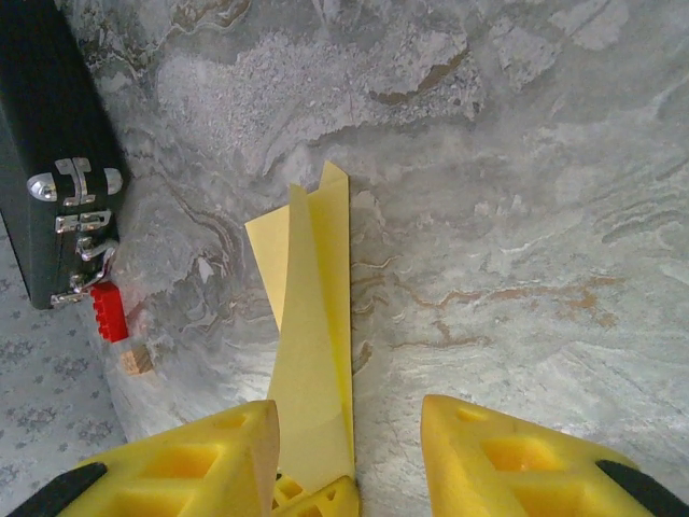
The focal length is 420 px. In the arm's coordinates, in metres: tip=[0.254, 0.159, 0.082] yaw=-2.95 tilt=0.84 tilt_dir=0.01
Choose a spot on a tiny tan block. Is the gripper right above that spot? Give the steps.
Tiny tan block: pixel (135, 360)
Going straight down, the gripper lands at: (503, 322)
Error right in the picture ~ -0.384 m
Error up in the picture ~ -0.170 m
Picture right, in the arm's axes = (cos(yaw), sin(yaw)) = (cos(-2.95), sin(-2.95)) = (-0.982, -0.190)
Picture up, in the arm's axes = (-sin(yaw), cos(yaw)) = (0.190, -0.982)
Move = error right * picture right + error up * picture up = -0.384 * (-0.982, -0.190) + (-0.170) * (0.190, -0.982) = (0.345, 0.240) m
New position = tip + move = (0.254, 0.159) + (0.345, 0.240) = (0.599, 0.399) m
Distance to move = sqrt(0.345**2 + 0.240**2) = 0.420 m
Lined up (within 0.02 m)? 0.420 >= 0.02, so no
